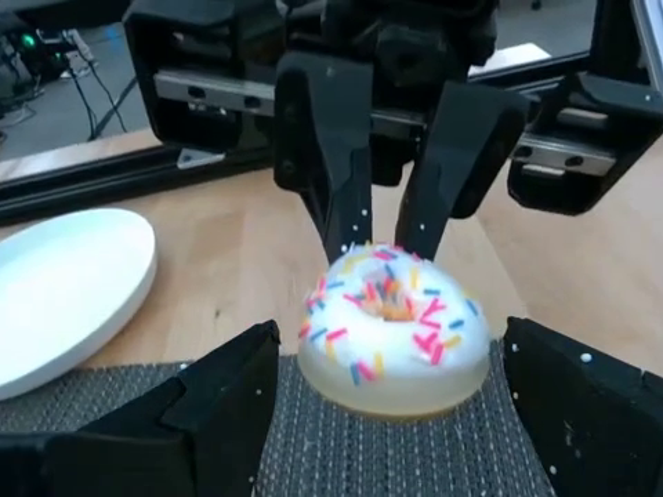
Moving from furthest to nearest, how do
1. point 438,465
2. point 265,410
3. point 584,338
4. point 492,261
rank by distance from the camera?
point 492,261 → point 584,338 → point 438,465 → point 265,410

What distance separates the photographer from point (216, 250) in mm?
372

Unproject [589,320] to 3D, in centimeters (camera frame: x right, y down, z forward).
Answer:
(14.8, 4.2, 25.1)

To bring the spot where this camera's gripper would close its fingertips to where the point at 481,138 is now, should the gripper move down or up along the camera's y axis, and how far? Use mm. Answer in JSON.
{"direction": "up", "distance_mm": 54}

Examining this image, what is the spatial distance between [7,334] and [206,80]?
29.2 cm

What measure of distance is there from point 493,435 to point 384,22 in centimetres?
18.9

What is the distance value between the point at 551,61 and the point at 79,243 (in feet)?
1.663

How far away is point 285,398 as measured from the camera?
0.254 metres

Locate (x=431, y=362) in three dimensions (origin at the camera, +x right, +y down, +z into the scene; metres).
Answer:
(0.020, 0.023, 0.088)

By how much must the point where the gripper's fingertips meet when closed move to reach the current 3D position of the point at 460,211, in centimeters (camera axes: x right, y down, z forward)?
(3.5, -3.4, 6.0)

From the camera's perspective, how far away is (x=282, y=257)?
0.349 m

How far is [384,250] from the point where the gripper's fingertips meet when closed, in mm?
20

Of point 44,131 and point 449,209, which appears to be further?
point 44,131

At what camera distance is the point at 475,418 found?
0.727 feet

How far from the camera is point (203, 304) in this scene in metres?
0.327

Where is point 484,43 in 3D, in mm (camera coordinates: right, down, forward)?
(54, -72, 155)

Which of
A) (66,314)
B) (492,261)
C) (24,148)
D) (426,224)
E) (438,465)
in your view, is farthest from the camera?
(24,148)

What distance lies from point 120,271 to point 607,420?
0.356 m

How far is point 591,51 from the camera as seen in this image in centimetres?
43.1

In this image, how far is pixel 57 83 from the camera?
4132 millimetres

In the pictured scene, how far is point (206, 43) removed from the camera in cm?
15.1

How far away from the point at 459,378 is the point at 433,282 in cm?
2.4

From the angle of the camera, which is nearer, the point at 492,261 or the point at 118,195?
the point at 492,261

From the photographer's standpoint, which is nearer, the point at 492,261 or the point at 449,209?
the point at 449,209

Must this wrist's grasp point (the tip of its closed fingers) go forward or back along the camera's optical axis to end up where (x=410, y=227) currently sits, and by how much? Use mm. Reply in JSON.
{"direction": "forward", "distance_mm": 19}

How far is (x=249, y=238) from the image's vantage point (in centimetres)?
37.6

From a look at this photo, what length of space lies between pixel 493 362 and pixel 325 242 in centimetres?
15.8
